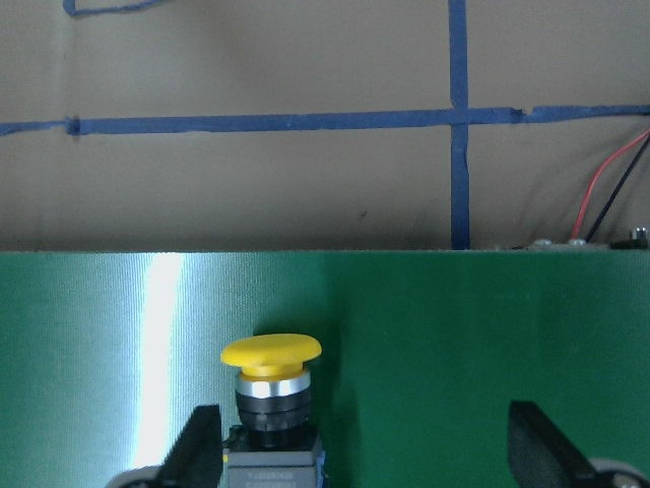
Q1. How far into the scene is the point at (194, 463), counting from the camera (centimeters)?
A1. 11.8 cm

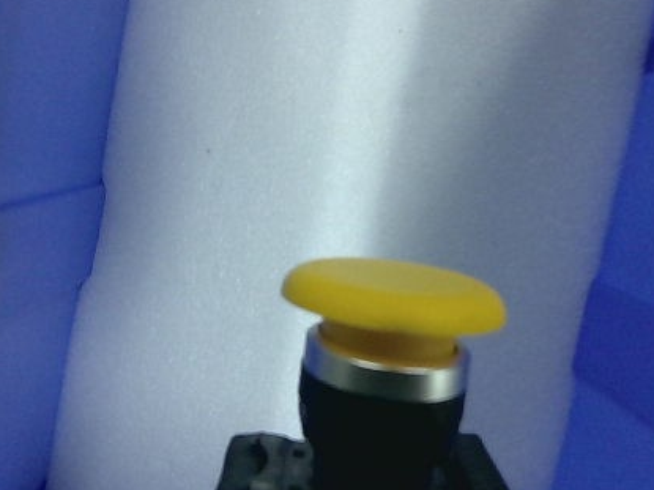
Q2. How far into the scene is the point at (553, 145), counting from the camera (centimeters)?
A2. 25.1 cm

